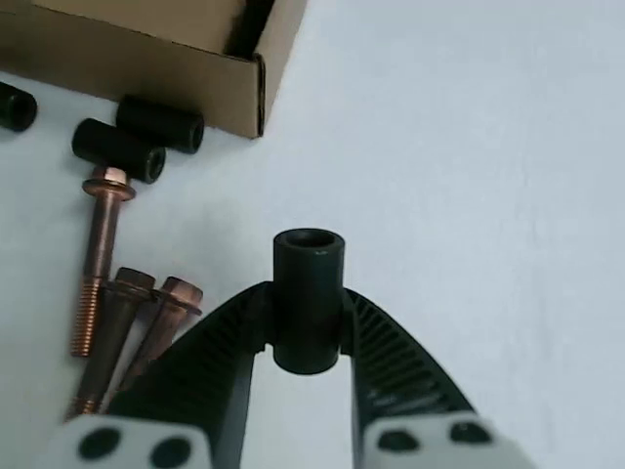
What is the true length of the upright black sleeve, not its size in pixels? Tell me briefly.
4.4cm, roughly.
Grasp planning: width of the upright black sleeve? Tell me briefly.
Around 2.1cm, I'd say.
Quick one: depth of the upright black sleeve? Tell me briefly.
Estimated at 12.5cm.
